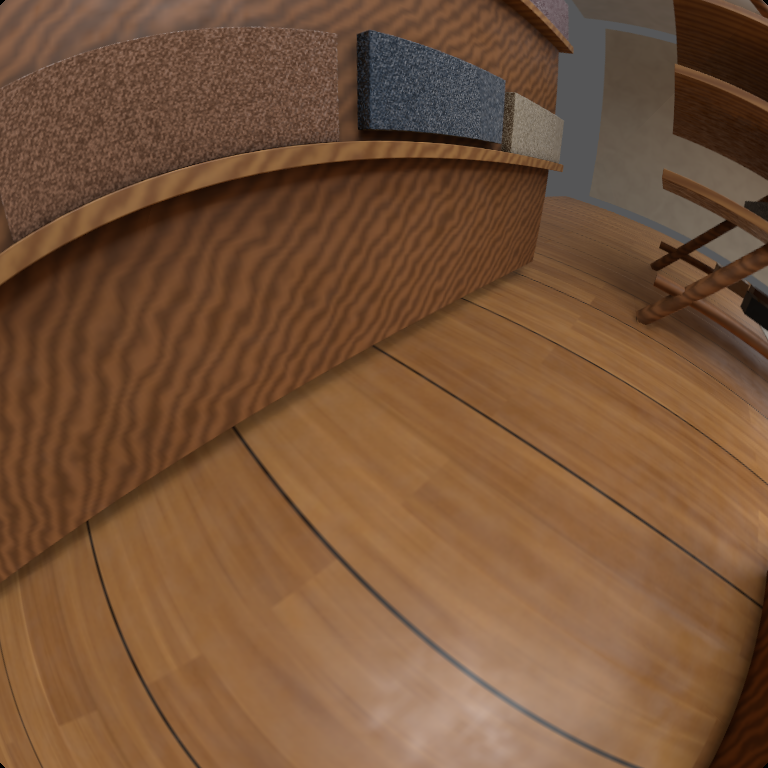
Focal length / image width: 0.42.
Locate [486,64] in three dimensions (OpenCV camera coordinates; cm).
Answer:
(24.1, -75.0, 47.1)

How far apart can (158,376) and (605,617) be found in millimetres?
759

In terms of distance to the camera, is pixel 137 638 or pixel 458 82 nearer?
pixel 137 638

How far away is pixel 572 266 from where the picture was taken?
4.382ft

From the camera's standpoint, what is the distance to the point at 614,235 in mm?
2117

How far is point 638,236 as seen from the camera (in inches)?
92.39

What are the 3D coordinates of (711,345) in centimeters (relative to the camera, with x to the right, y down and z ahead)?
(141.6, -16.6, 88.6)

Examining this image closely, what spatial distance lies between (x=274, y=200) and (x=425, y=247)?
0.382 metres

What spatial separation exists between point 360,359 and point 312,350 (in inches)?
7.33

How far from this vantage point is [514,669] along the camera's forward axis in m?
0.289

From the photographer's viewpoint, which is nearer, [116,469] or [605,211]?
[116,469]

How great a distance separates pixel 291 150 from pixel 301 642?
63.7 cm

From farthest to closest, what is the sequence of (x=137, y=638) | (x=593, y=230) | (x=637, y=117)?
1. (x=637, y=117)
2. (x=593, y=230)
3. (x=137, y=638)

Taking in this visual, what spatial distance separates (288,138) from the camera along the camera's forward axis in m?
0.326

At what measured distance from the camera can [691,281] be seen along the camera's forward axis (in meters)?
1.519

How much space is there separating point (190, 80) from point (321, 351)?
509 mm

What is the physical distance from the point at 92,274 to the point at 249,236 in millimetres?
223

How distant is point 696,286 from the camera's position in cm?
72.4

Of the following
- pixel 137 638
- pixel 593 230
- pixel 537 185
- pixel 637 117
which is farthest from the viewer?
pixel 637 117

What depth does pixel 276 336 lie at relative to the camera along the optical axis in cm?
52.4

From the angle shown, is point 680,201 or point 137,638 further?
point 680,201

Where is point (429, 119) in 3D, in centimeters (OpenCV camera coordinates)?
(8.3, -48.1, 45.1)

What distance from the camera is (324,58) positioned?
275 mm
